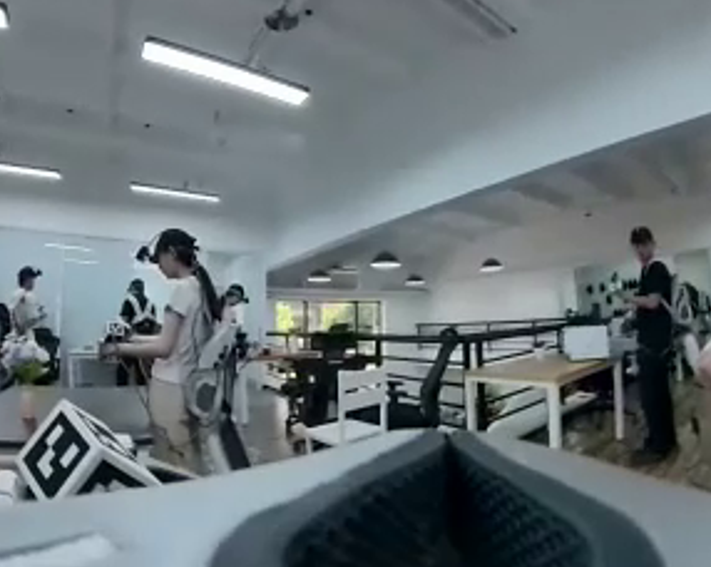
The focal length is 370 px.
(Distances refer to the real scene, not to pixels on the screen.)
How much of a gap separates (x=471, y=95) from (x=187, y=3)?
2649mm

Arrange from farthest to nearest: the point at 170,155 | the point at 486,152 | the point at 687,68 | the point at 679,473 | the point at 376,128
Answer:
the point at 170,155 > the point at 376,128 > the point at 486,152 > the point at 679,473 > the point at 687,68

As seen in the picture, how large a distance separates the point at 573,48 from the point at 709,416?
3.690 meters

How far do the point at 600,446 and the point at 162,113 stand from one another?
6092mm

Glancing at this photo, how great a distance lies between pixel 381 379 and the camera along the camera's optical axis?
8.192 feet

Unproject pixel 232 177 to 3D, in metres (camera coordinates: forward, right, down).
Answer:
(6.374, -2.164, -1.770)

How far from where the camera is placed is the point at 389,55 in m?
3.349

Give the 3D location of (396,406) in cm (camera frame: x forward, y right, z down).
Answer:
(282.9, 29.1, 94.8)

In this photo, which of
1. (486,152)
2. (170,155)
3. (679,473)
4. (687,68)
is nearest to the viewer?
(687,68)

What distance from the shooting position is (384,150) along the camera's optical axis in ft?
13.294

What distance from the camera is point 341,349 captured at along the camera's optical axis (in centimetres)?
296.1

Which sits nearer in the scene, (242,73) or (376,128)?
(242,73)

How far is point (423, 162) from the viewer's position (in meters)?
3.478

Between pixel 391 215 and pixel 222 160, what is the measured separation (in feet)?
11.605

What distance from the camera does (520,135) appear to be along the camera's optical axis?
252.0 cm

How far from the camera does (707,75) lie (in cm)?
132.4

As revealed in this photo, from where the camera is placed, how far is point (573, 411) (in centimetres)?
360.3

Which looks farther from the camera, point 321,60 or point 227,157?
point 227,157

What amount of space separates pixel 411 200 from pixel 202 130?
330.2 centimetres

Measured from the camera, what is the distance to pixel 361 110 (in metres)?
4.405

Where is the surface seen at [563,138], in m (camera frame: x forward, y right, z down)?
(2.202, 1.419, -1.018)

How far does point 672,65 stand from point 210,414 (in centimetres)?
314.2
